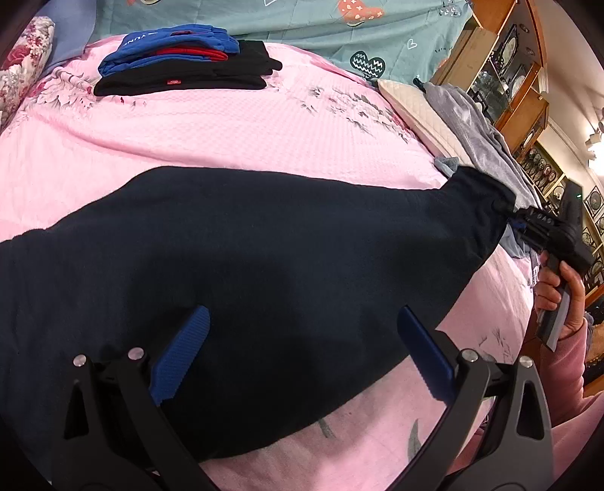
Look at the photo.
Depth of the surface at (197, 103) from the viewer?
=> Judging by eye, the surface at (197, 103) is 9.8in from the camera.
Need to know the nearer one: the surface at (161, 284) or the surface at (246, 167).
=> Between the surface at (161, 284) and the surface at (246, 167), the one more in the foreground is the surface at (161, 284).
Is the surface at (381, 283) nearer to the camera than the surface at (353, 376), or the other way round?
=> Between the surface at (353, 376) and the surface at (381, 283), the one that comes first in depth is the surface at (353, 376).
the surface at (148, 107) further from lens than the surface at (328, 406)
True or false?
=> true
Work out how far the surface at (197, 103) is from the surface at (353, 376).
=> distance from the surface at (197, 103) to the surface at (353, 376) is roughly 13.2in
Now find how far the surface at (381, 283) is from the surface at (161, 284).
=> Going straight from the surface at (161, 284) to the surface at (381, 283) covers 5.5in.
